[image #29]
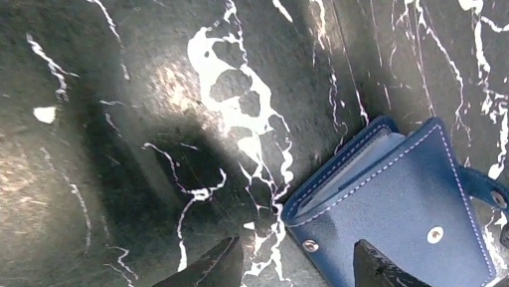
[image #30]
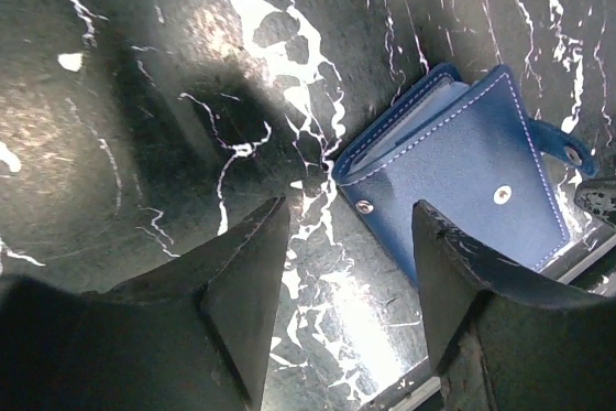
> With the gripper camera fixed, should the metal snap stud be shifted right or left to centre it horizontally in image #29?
left
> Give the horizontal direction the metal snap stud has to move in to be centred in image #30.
left
